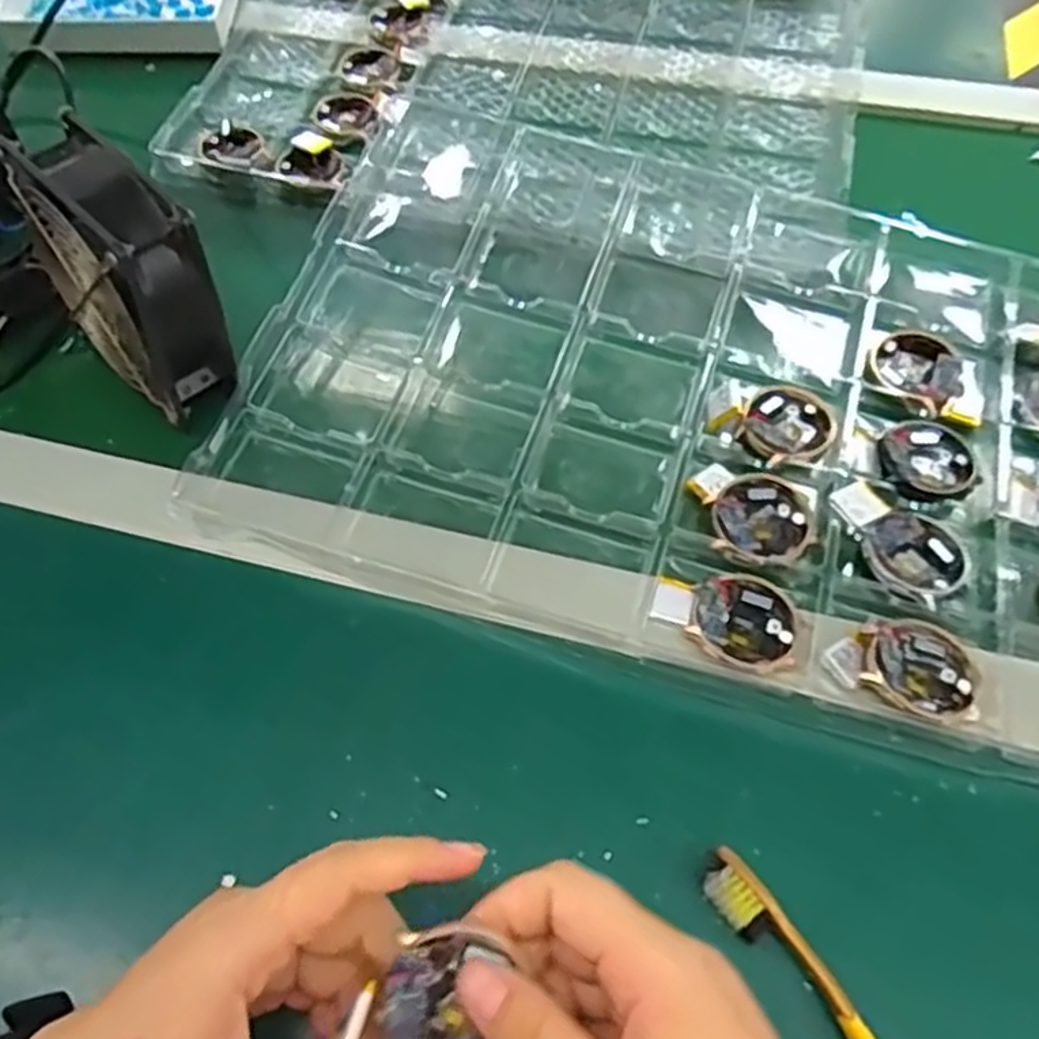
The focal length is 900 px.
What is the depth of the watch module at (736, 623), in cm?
38.7
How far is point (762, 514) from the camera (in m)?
0.41
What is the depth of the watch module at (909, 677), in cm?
37.1
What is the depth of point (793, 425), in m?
0.45
